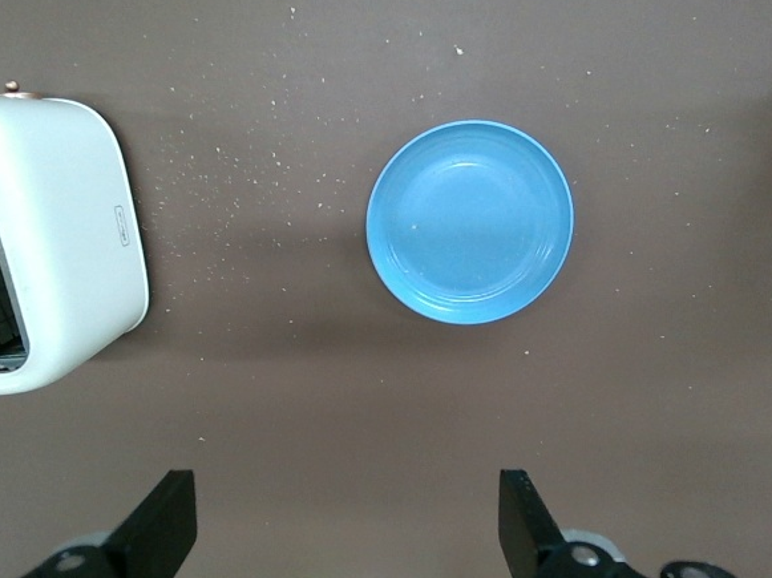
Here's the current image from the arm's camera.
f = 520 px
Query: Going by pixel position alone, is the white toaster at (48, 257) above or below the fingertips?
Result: Above.
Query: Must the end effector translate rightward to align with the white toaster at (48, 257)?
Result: No.
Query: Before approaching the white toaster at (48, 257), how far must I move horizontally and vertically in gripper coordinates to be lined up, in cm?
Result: 23.5 cm left and 6.5 cm up.
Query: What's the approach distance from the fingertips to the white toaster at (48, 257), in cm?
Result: 21.6 cm.
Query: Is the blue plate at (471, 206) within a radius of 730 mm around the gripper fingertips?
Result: Yes.
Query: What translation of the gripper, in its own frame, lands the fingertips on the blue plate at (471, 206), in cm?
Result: 9.7 cm right, 10.9 cm up and 35.0 cm forward.
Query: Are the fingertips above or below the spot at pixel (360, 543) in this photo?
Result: Above.
